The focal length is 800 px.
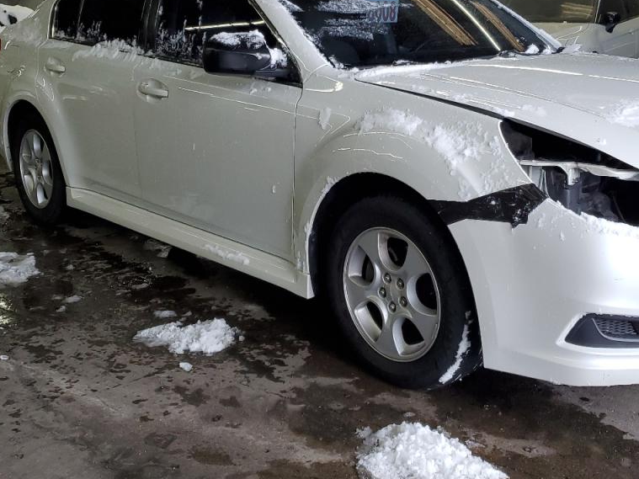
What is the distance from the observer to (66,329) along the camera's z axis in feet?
11.8

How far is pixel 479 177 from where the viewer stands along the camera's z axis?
242 cm

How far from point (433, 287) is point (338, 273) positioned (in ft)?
1.35

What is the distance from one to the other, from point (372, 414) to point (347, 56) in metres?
1.33

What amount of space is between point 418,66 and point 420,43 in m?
0.31

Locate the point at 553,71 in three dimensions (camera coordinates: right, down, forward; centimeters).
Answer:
(92, -66, 306)

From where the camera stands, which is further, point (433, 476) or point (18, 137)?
point (18, 137)

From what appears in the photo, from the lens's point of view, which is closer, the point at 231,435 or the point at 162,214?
the point at 231,435

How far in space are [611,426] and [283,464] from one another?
3.65ft

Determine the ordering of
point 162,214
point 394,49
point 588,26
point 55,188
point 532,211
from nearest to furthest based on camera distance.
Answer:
point 532,211
point 394,49
point 162,214
point 55,188
point 588,26

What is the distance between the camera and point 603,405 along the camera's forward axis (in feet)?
9.35

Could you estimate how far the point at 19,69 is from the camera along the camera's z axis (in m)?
4.66

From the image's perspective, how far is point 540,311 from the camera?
2368 mm

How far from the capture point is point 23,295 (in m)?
4.02

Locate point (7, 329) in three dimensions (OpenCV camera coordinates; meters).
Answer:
(-1.34, 0.38, 3.62)

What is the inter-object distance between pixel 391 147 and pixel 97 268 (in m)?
2.24

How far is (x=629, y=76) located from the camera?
307 centimetres

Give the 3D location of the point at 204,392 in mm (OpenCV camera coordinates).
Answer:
(-414, 552, 3010)

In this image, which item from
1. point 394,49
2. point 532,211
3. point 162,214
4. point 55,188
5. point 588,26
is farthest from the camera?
point 588,26

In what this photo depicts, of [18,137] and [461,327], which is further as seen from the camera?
[18,137]

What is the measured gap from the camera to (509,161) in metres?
2.38

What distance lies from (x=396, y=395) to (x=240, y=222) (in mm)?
965

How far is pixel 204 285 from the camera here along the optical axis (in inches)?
160
